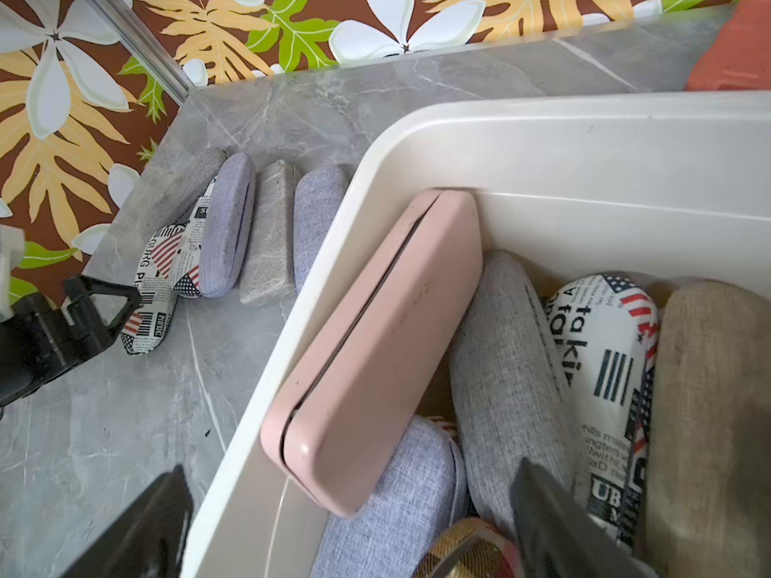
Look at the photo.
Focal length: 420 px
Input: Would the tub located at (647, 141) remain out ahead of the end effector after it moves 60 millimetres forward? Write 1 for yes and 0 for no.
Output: 1
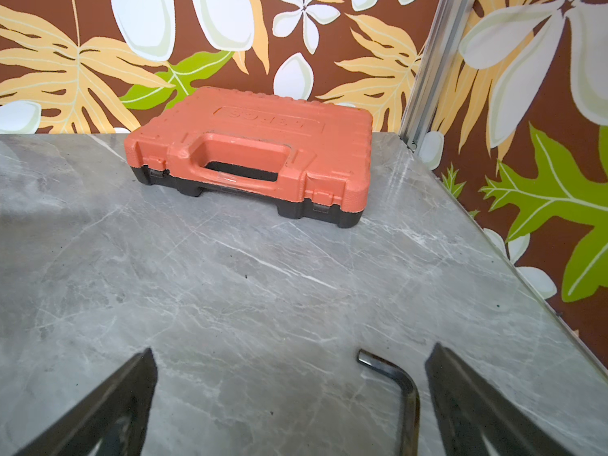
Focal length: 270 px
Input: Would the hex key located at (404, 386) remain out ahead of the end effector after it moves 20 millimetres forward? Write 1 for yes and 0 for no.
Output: 1
